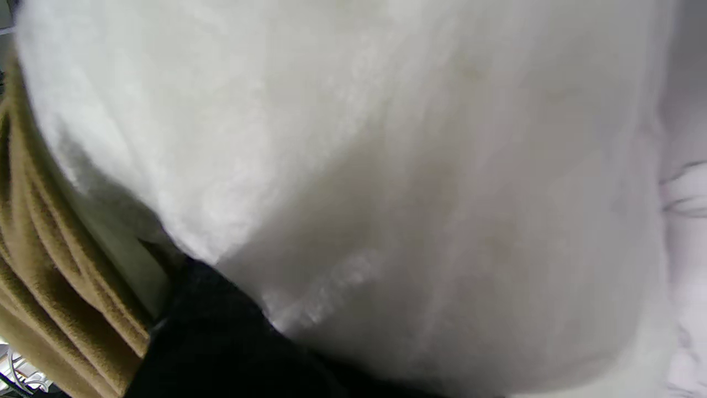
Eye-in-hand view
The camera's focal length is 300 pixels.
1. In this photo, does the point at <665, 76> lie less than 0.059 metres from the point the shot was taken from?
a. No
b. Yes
a
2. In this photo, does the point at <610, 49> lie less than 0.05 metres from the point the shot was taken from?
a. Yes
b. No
b
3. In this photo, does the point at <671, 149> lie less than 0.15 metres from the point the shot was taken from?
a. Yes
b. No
a
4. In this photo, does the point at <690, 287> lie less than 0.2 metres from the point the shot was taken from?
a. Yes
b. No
a
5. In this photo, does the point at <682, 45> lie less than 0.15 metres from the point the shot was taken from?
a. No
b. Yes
b
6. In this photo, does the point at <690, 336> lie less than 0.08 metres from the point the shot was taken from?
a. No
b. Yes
a
